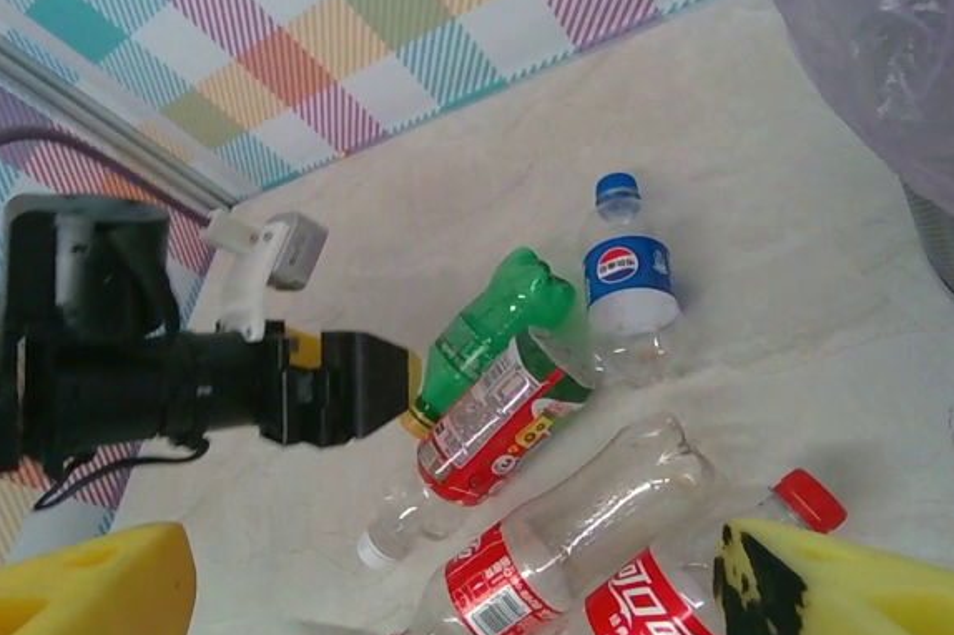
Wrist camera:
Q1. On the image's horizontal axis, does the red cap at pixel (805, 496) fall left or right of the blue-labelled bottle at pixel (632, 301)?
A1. Right

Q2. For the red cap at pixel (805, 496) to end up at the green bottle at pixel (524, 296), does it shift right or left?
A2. Left

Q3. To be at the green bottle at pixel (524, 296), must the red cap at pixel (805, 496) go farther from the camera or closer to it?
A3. Farther

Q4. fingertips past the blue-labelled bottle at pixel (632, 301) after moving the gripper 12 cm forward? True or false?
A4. False

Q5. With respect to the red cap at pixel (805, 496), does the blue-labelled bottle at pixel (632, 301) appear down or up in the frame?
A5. Up

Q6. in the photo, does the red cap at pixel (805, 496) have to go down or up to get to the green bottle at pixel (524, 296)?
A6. Up

